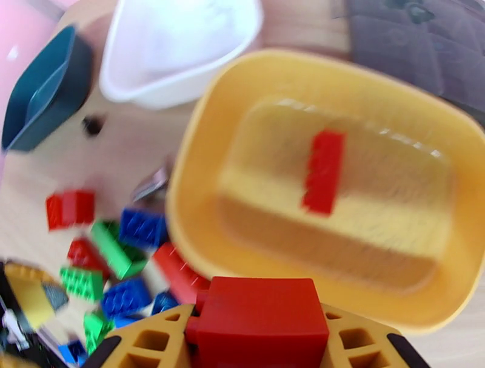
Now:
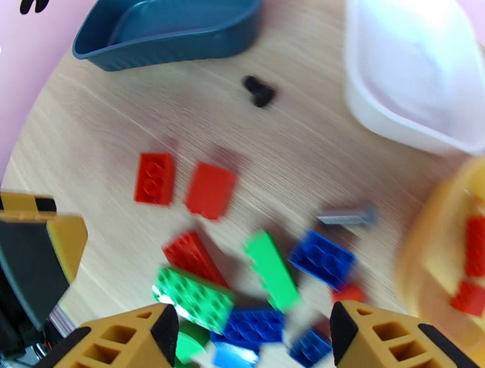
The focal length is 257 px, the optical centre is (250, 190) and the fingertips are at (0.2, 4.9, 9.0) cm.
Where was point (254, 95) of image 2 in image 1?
[87, 131]
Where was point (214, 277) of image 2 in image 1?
[94, 266]
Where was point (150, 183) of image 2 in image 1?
[52, 215]
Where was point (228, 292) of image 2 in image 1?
[98, 272]
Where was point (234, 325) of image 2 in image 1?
[106, 299]
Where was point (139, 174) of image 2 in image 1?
[47, 212]
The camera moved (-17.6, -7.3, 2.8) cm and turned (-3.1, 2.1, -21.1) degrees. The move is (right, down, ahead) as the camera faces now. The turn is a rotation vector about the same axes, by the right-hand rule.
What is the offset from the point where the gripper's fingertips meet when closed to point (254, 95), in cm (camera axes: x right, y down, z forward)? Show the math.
In image 1: (87, 131)
Lens distortion: too large to triangulate
Depth by eye ≈ 22.1 cm
Right of the camera ≈ 0.4 cm
Down from the camera ≈ -8.6 cm
From the fingertips = (right, down, depth) - fingertips = (0.4, -8.6, 22.1) - (0.2, 4.9, 9.0) = (0.2, -13.5, 13.1) cm
Would closing now pinch that exact spot? no
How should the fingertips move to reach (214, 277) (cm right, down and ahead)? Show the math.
In image 1: (94, 266)
Lens distortion: too large to triangulate
Depth by eye ≈ 20.9 cm
Right of the camera ≈ -3.0 cm
Down from the camera ≈ 7.4 cm
From the fingertips = (right, down, depth) - fingertips = (-3.0, 7.4, 20.9) - (0.2, 4.9, 9.0) = (-3.2, 2.5, 11.9) cm
Would closing now pinch that exact spot? no
